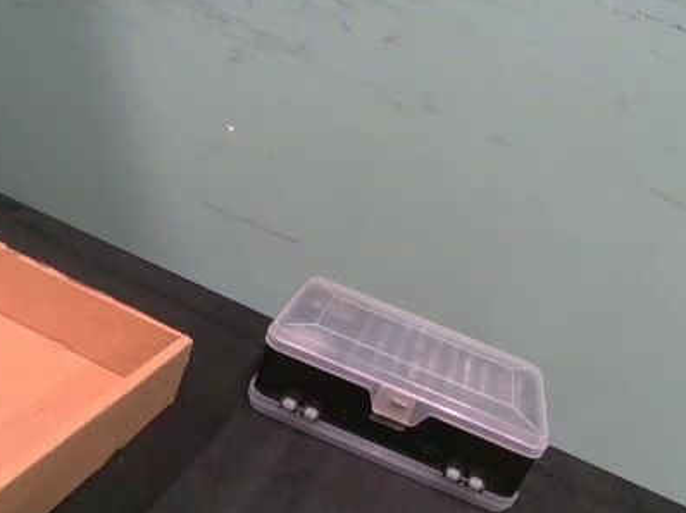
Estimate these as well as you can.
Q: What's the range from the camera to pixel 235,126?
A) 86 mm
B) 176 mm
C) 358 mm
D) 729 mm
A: D
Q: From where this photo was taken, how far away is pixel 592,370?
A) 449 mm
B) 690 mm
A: B
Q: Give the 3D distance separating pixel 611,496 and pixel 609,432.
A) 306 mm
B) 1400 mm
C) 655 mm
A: A
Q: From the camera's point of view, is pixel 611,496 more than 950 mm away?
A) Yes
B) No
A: B
